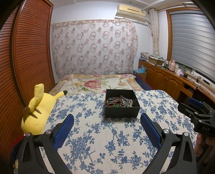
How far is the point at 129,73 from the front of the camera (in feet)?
7.518

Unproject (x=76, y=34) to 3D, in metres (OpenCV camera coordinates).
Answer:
(-0.754, -1.393, 1.593)

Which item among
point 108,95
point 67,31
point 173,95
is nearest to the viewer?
point 108,95

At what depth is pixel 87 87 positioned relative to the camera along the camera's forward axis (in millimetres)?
1095

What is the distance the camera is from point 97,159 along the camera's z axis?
0.164 meters

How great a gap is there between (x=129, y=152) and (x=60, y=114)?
0.301m

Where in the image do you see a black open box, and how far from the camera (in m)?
(121,111), 0.286 m

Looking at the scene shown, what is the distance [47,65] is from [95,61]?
1289 millimetres

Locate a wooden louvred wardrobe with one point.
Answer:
(27, 53)

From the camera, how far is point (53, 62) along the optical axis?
1793mm

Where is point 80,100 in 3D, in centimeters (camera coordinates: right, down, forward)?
(-13.6, 4.7, 39.8)

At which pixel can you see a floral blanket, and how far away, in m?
(96, 83), 1.241 m

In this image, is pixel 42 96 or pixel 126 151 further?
pixel 42 96

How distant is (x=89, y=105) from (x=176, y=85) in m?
1.444

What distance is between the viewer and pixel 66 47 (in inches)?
66.53

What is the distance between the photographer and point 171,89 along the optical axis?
1.164m

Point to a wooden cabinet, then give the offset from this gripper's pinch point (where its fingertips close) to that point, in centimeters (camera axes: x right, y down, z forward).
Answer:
[168, 79], offset (114.1, -26.1, 110.7)

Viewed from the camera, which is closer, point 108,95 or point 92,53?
point 108,95

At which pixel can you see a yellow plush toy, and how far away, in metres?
[39,108], 0.426 metres

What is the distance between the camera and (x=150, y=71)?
5.763ft

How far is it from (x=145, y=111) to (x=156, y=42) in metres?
2.214

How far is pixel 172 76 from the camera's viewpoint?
3.727 ft

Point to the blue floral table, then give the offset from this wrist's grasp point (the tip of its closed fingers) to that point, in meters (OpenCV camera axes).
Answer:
[102,140], offset (-0.015, 0.118, 0.090)
